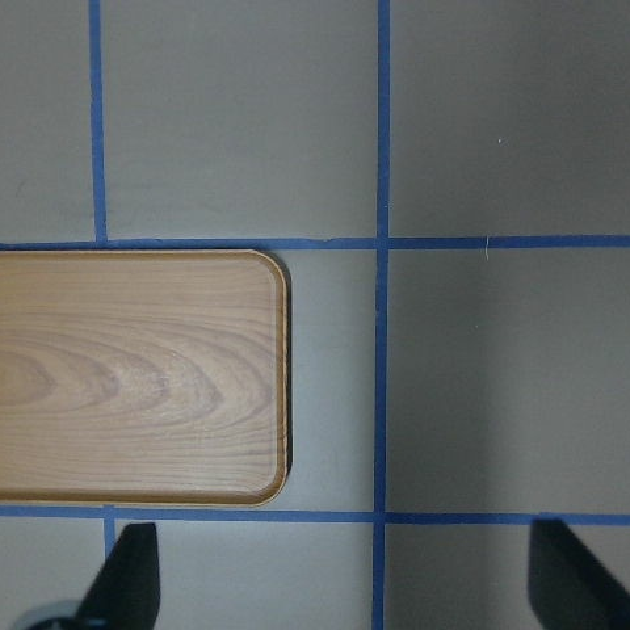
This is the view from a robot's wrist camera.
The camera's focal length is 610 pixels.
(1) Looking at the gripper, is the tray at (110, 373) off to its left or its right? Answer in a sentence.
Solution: To reach the tray, the hand has to go left.
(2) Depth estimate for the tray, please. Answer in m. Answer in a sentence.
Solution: The tray sits 0.535 m from the camera.
